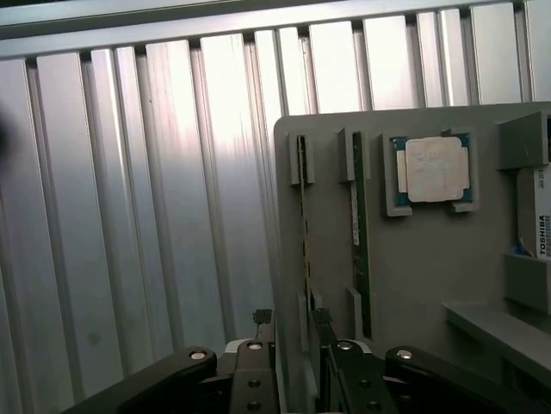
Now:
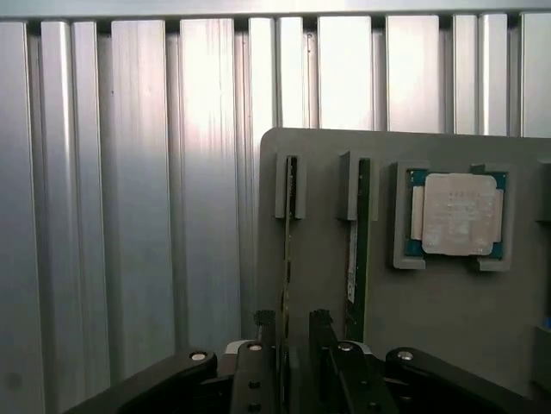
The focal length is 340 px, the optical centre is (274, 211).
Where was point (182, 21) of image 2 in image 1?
[201, 39]
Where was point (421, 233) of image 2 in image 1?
[406, 187]
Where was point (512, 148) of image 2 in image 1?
[471, 114]
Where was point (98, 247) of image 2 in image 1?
[152, 226]
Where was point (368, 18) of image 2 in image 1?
[348, 22]
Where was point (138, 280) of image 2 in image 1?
[186, 249]
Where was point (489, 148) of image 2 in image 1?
[453, 116]
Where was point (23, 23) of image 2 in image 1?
[77, 53]
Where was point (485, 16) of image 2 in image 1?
[442, 12]
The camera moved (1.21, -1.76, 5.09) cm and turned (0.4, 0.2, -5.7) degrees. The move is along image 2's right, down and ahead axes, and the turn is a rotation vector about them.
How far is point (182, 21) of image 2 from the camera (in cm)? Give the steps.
Same point in image 1: (201, 39)
Lens distortion: small
Without the rotation = (201, 39) rotated by (-0.4, -0.2, 5.7) degrees = (217, 35)
Shift in x = 217 - 182 = 35 px
Pixels from centre = 217 - 274 = -57 px
Depth = (focal length * move right - pixels from centre * move ahead) / shift = (340 * 1.21 - (-57) * 5.09) / 35 = (411.4 - (-290.13)) / 35 = 701.53 / 35 = 20.0 cm
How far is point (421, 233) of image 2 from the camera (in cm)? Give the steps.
Same point in image 1: (406, 187)
Lens distortion: small
Without the rotation = (406, 187) rotated by (-0.4, -0.2, 5.7) degrees = (406, 203)
Shift in y = 203 - 233 = -30 px
Pixels from centre = 203 - 211 = -8 px
Depth = (focal length * move down - pixels from centre * move ahead) / shift = (340 * (-1.76) - (-8) * 5.09) / (-30) = (-598.4 - (-40.72)) / (-30) = -557.68 / (-30) = 18.6 cm
